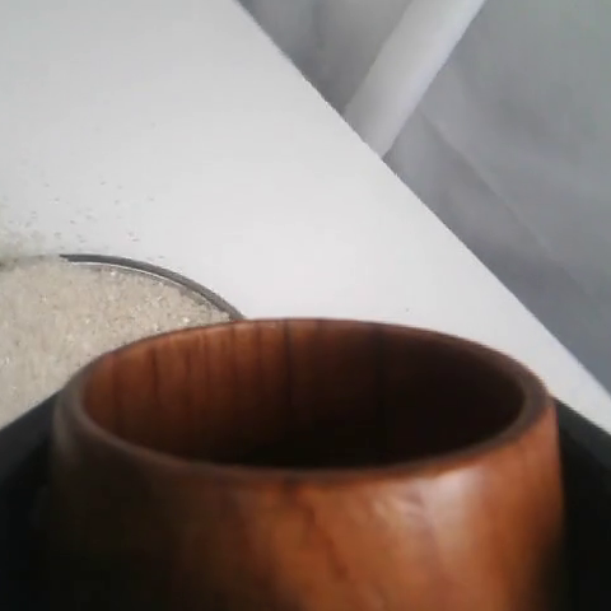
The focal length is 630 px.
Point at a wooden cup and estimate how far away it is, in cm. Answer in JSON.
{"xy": [307, 511], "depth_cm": 6.4}
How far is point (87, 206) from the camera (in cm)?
46.1
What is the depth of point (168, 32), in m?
0.632
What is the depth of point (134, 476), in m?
0.070
